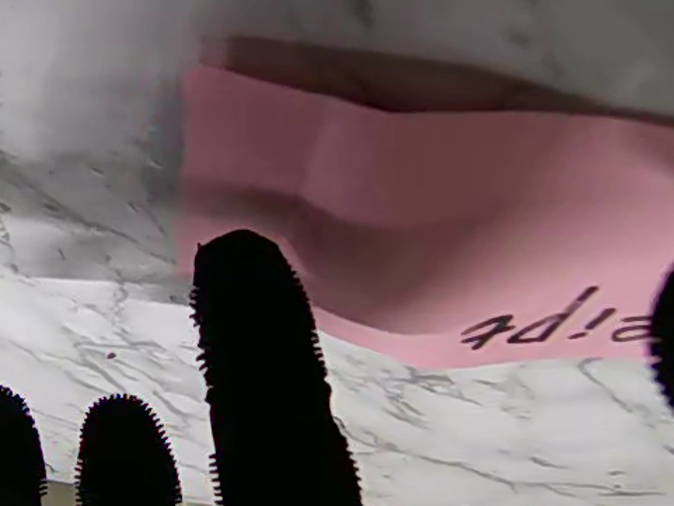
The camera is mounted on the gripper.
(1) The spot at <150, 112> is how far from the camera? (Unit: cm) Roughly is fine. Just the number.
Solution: 11
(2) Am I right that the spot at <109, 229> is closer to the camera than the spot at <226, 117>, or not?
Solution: No.
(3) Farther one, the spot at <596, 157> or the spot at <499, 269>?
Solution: spot at <499, 269>
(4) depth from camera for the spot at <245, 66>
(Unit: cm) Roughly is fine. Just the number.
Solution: 10
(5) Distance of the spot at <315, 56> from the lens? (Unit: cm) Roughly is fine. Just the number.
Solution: 10
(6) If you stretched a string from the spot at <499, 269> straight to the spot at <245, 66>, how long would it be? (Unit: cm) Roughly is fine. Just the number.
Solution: 6
